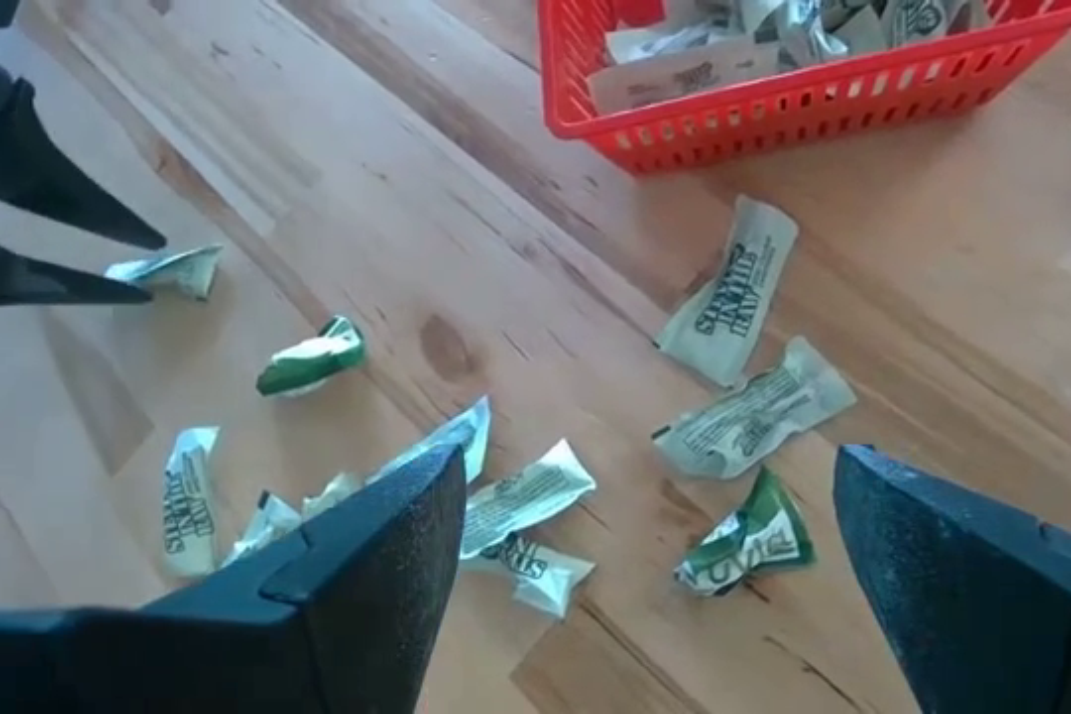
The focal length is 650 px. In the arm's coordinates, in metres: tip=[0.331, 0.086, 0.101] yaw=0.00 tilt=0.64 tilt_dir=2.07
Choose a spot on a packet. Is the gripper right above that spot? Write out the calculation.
Packet: at (720, 437)
Where the gripper would land: (745, 478)
Gap right in the picture ≈ -0.007 m
Gap up in the picture ≈ 0.014 m
Picture right, in the arm's axes = (cos(yaw), sin(yaw)) = (cos(0.00), sin(0.00)) = (1.000, 0.000)
Picture up, in the arm's axes = (-sin(yaw), cos(yaw)) = (0.000, 1.000)
Move = gap right × picture right + gap up × picture up = -0.007 × (1.000, 0.000) + 0.014 × (0.000, 1.000) = (-0.007, 0.014) m
New position = tip + move = (0.331, 0.086) + (-0.007, 0.014) = (0.324, 0.100) m
Length of the move = √((-0.007)² + 0.014²) = 0.016 m
Lined up (within 0.02 m)? 0.016 < 0.02, so yes
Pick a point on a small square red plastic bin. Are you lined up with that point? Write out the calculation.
Small square red plastic bin: at (929, 80)
Where the gripper would land: (745, 478)
Gap right in the picture ≈ 0.061 m
Gap up in the picture ≈ 0.116 m
Picture right, in the arm's axes = (cos(yaw), sin(yaw)) = (cos(0.00), sin(0.00)) = (1.000, 0.000)
Picture up, in the arm's axes = (-sin(yaw), cos(yaw)) = (0.000, 1.000)
Move = gap right × picture right + gap up × picture up = 0.061 × (1.000, 0.000) + 0.116 × (0.000, 1.000) = (0.061, 0.116) m
New position = tip + move = (0.331, 0.086) + (0.061, 0.116) = (0.392, 0.202) m
Length of the move = √(0.061² + 0.116²) = 0.131 m
Lined up (within 0.02 m)? 0.131 ≥ 0.02, so no
